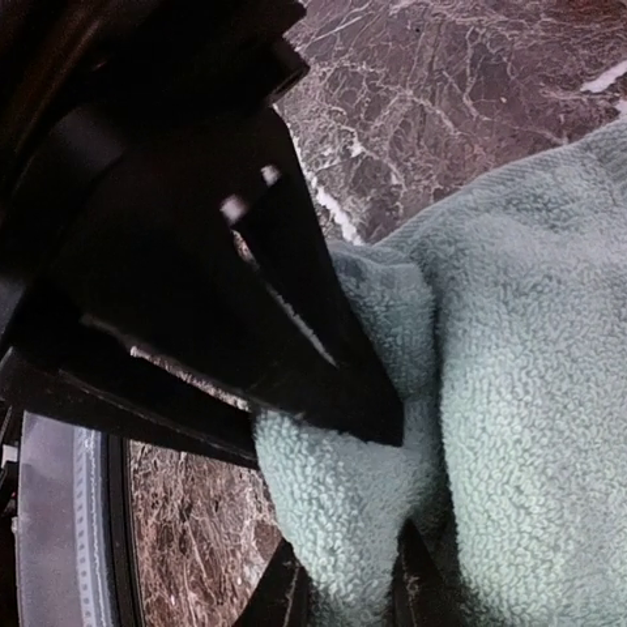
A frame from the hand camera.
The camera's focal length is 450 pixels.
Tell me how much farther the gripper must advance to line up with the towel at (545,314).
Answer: approx. 0.008 m
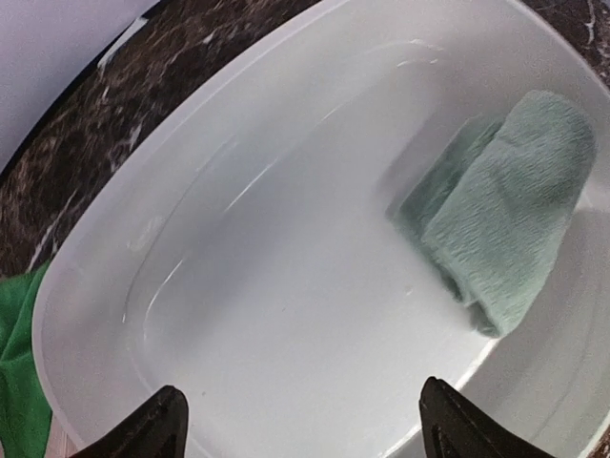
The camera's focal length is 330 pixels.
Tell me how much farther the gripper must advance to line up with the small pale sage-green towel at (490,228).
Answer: approx. 0.072 m
